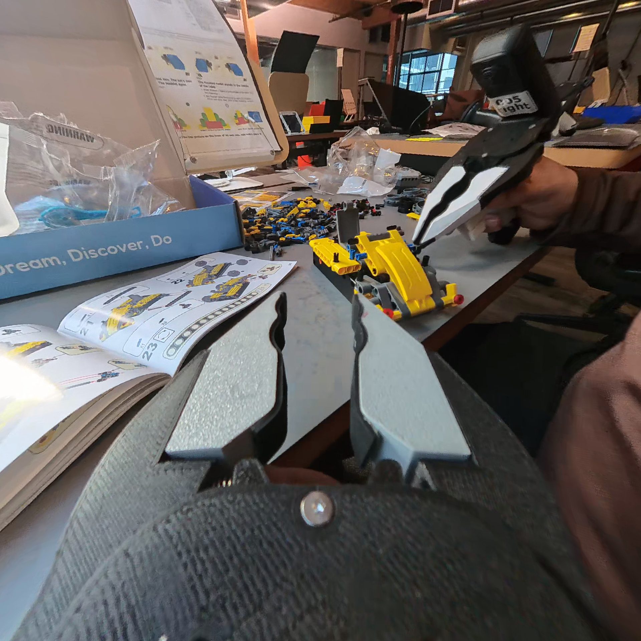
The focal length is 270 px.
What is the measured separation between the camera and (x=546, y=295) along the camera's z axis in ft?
4.79

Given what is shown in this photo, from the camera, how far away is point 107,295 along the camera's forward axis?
23.9 cm

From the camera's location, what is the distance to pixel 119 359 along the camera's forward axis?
0.568 ft

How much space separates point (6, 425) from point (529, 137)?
0.43 metres

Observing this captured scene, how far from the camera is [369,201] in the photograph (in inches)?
21.79

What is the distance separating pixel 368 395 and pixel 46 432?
0.475ft

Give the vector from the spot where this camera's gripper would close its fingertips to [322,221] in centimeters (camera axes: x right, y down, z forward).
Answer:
(0.3, -14.1, 26.9)

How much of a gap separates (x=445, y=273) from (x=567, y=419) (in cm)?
16.3

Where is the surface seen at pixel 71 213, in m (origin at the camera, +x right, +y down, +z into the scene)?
(-0.237, -0.102, 0.257)

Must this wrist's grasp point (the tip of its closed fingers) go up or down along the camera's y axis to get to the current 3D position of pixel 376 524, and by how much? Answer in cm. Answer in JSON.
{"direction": "down", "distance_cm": 5.1}

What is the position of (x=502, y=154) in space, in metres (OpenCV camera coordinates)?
(0.181, -0.165, 0.268)

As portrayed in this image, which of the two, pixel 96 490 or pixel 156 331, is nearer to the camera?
pixel 96 490

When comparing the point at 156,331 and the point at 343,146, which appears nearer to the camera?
the point at 156,331

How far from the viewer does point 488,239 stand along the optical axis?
1.203ft

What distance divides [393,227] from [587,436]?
32.1 centimetres

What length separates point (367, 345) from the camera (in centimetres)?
9.6

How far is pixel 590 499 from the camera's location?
0.16m

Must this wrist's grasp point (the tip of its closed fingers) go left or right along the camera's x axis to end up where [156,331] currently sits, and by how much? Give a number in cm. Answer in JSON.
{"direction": "left", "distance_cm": 12.0}

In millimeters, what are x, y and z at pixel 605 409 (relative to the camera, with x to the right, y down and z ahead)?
(180, 57, 170)

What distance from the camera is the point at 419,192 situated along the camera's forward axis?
512 millimetres

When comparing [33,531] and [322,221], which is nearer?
[33,531]

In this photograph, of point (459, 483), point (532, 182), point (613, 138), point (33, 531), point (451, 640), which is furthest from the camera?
point (613, 138)

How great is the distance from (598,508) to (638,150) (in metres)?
0.77

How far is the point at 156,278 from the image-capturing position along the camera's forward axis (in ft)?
0.93

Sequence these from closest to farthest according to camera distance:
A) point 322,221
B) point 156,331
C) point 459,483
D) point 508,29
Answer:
point 459,483 → point 156,331 → point 508,29 → point 322,221

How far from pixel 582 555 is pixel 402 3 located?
18.243 feet

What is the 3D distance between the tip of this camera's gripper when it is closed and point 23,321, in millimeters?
268
